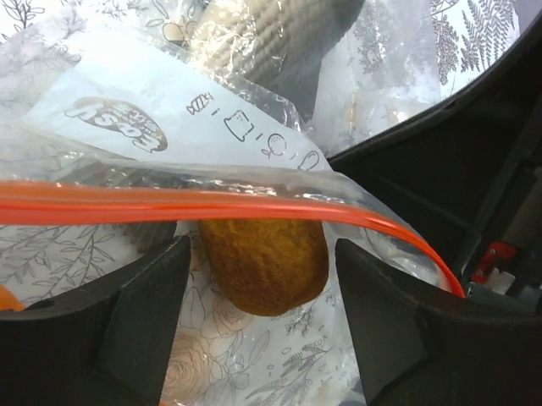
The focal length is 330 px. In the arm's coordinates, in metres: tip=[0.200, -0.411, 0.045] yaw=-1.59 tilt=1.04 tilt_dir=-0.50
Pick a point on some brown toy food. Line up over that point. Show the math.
Brown toy food: pixel (263, 271)
Where the gripper would land: (261, 246)
Offset right in the image ≈ -0.012 m
Offset up in the image ≈ -0.007 m
Image right, in the arm's axes = (cos(yaw), sin(yaw)) = (cos(-1.59), sin(-1.59)) = (-0.019, -1.000)
Image up, in the arm's axes = (-sin(yaw), cos(yaw)) = (1.000, -0.019)
Move = offset right × image right + offset up × image up = -0.012 × (-0.019, -1.000) + (-0.007) × (1.000, -0.019) = (-0.007, 0.012) m
Goal = tip + move = (0.200, -0.411) + (-0.007, 0.012) = (0.193, -0.399) m
Length of the move = √((-0.007)² + 0.012²) = 0.014 m
Lined up before moving (within 0.02 m)? 0.014 < 0.02, so yes
